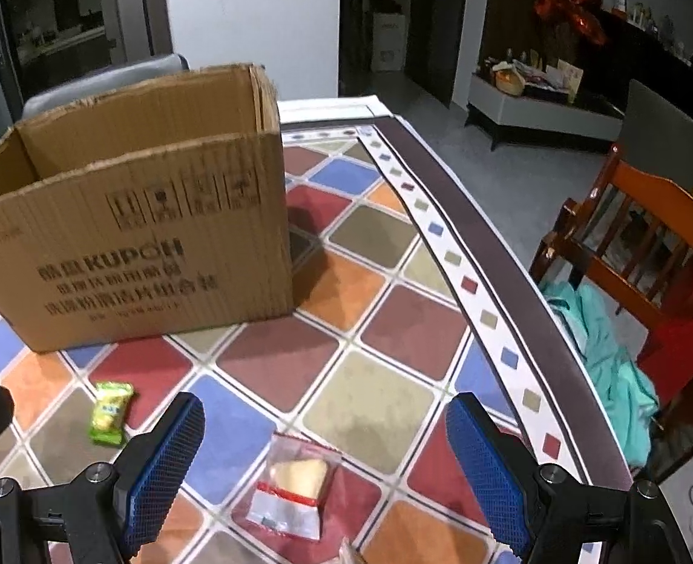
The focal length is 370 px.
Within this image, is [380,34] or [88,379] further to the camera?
[380,34]

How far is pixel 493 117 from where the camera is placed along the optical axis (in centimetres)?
195.9

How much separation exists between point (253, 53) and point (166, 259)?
1.217m

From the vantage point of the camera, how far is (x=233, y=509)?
17.9 cm

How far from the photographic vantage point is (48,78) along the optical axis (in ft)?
6.936

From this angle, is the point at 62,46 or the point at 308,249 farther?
the point at 62,46

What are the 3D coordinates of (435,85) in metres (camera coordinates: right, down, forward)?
(0.734, -1.585, 2.662)

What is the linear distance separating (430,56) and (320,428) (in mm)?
3199

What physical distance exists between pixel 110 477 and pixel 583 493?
4.24 inches

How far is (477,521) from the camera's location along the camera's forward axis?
17.9cm

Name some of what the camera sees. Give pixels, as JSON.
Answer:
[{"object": "red band", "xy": [293, 495]}]

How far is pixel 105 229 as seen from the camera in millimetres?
171

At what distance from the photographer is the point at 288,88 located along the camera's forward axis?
1.241 meters

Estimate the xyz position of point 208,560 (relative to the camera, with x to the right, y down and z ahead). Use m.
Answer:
(-0.075, 0.155, 0.155)

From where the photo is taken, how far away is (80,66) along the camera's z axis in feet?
7.187

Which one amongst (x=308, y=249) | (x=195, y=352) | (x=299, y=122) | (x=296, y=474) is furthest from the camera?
(x=299, y=122)

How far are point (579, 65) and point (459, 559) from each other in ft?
9.287

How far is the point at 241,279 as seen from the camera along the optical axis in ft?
0.755
